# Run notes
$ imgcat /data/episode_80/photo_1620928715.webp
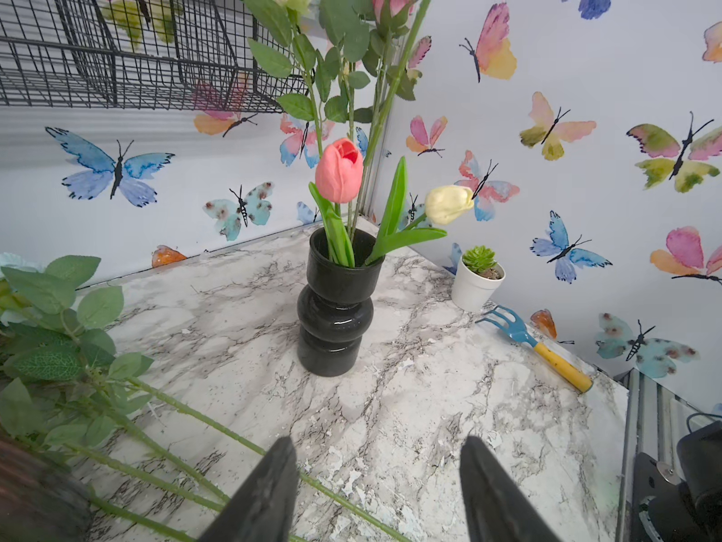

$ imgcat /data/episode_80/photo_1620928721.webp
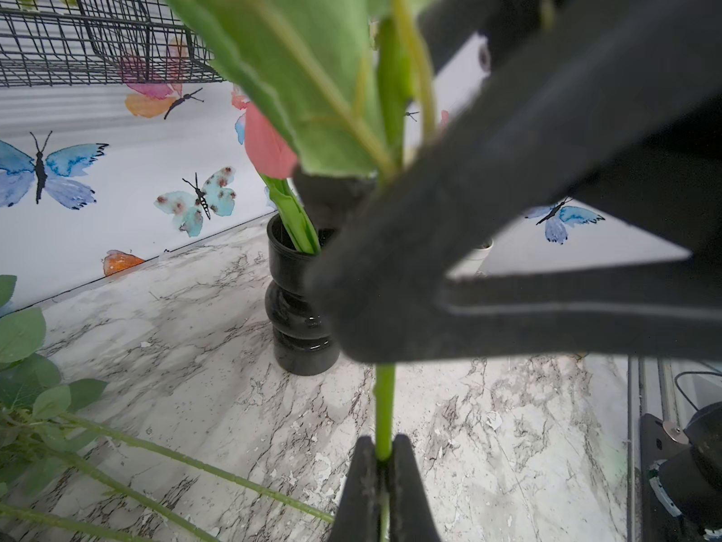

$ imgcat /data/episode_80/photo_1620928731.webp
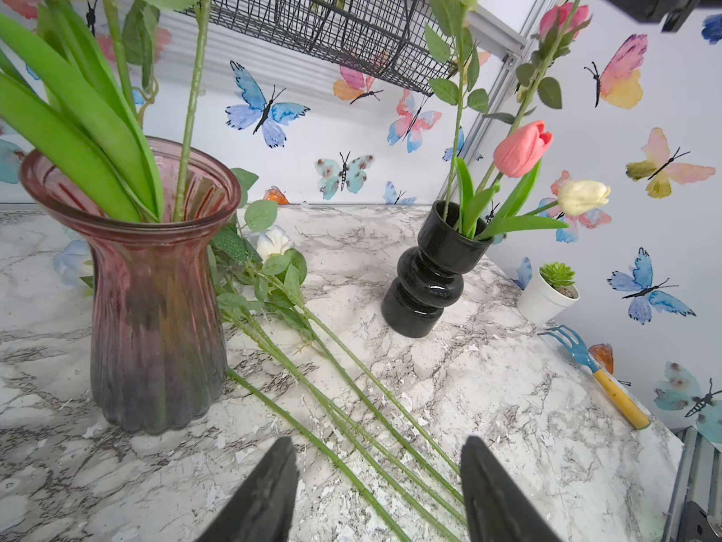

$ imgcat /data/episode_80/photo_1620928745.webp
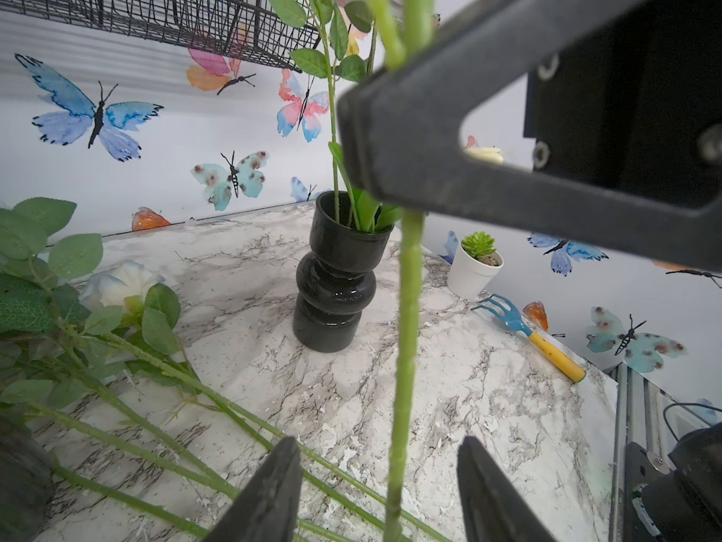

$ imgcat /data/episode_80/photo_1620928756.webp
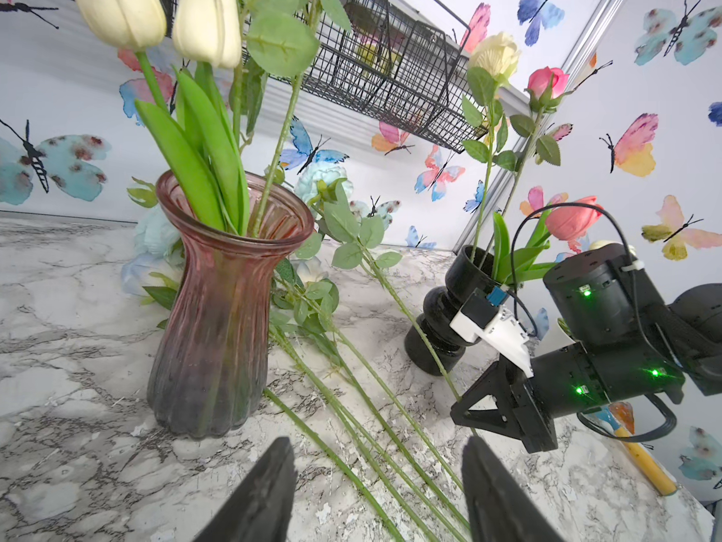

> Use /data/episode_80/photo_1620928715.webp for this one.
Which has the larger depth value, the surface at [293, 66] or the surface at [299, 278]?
surface at [299, 278]
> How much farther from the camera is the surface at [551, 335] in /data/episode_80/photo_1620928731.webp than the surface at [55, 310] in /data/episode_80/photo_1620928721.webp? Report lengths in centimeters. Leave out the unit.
19.3
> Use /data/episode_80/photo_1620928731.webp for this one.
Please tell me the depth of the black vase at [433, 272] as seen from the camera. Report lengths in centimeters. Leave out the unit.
41.3
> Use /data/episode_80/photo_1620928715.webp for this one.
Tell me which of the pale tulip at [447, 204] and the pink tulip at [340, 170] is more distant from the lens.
pale tulip
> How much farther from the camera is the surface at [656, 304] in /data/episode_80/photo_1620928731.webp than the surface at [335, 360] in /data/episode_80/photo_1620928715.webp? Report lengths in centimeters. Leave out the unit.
16.7
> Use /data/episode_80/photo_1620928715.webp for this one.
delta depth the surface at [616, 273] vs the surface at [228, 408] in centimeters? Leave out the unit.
19.2
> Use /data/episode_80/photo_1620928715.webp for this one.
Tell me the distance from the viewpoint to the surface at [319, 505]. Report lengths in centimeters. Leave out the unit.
31.2
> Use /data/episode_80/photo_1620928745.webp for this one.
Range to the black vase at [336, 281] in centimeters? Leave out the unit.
36.2
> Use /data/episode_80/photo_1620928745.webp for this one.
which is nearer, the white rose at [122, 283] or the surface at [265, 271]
white rose at [122, 283]
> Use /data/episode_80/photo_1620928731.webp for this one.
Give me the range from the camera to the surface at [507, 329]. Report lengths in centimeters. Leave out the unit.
57.6
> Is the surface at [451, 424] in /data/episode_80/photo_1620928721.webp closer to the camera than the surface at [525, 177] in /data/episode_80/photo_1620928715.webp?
Yes
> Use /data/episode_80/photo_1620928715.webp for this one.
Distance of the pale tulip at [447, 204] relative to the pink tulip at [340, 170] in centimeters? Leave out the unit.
10.4
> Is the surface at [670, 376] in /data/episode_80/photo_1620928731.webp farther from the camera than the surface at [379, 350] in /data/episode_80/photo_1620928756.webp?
Yes
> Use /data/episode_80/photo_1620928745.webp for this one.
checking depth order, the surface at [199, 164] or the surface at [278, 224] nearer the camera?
surface at [199, 164]
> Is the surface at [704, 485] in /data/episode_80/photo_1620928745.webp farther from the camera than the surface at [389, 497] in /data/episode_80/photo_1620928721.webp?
Yes
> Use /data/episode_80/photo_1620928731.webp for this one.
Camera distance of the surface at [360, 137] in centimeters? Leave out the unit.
64.7
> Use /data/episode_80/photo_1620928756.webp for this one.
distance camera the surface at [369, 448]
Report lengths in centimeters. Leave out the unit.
34.5
